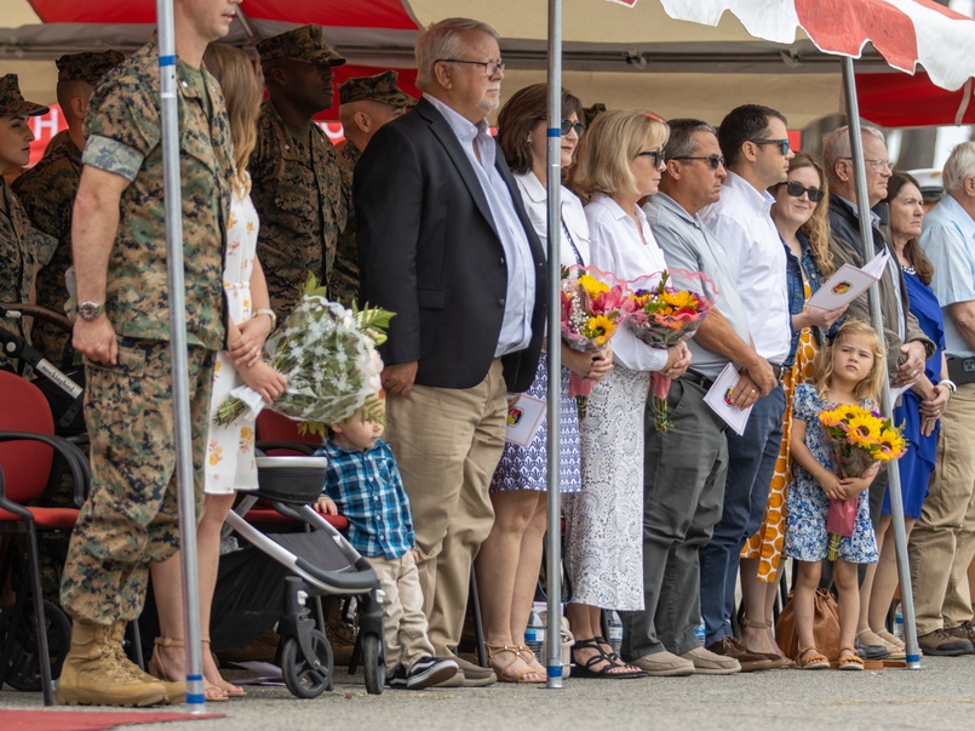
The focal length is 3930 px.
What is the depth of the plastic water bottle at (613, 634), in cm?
1642.2
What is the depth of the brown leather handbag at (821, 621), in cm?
1673.4
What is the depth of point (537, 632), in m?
15.33
